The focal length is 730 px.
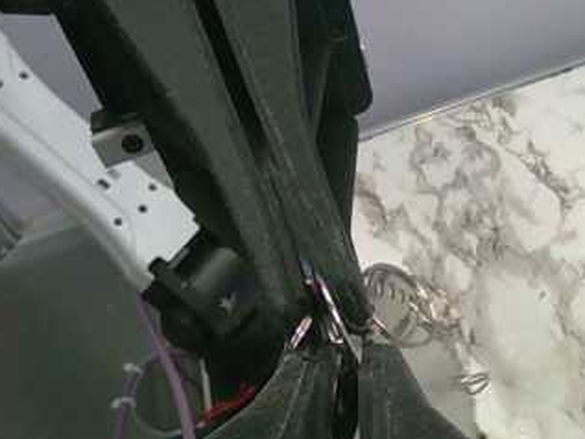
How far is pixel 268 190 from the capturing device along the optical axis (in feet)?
0.472

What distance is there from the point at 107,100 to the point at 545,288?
0.452 meters

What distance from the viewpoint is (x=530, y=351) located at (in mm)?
534

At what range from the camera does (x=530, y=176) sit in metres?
0.659

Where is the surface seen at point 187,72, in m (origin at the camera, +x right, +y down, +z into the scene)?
(-0.020, -0.029, 0.148)

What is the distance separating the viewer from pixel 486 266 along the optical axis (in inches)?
23.74

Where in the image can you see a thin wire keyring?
[419,301]

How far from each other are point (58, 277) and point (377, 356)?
0.679 meters

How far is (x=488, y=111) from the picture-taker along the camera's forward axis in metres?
0.740

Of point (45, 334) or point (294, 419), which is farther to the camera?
point (45, 334)

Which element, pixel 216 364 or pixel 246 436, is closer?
pixel 246 436

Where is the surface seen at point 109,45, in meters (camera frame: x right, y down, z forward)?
(-0.043, -0.042, 0.183)

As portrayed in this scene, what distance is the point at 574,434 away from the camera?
1.565 ft

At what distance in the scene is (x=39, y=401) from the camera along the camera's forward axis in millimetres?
655

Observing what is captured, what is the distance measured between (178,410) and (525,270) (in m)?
0.310

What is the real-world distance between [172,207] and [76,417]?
0.236m

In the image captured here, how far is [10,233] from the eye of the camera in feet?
2.702
